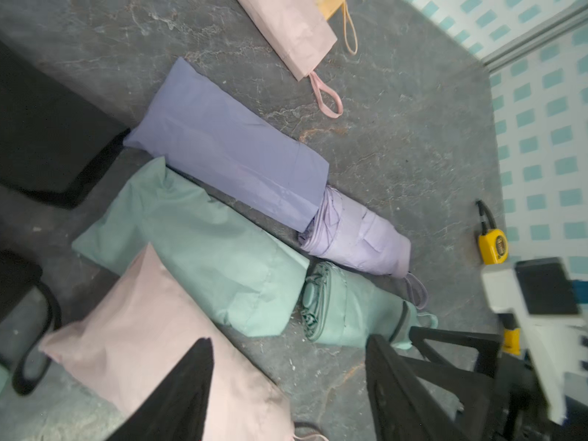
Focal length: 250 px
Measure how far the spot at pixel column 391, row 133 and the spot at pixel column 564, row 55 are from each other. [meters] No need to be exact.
0.48 m
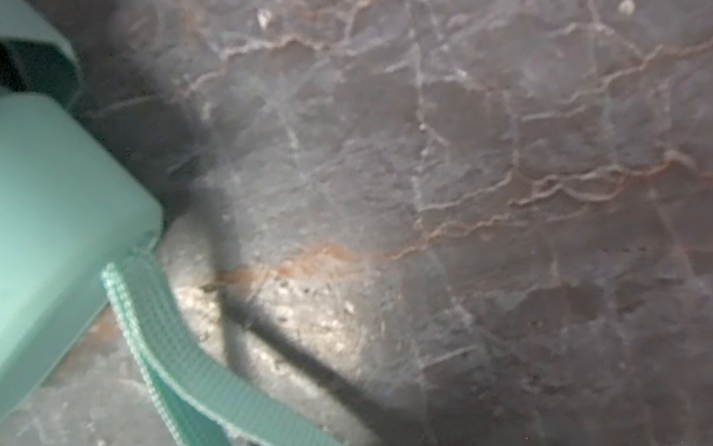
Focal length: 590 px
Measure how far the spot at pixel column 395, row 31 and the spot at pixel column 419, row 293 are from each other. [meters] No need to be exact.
0.04 m
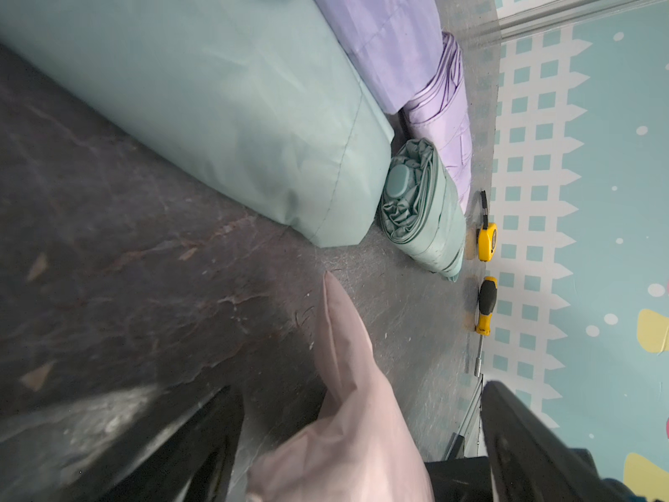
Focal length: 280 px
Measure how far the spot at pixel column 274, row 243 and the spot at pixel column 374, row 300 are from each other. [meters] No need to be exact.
0.10 m
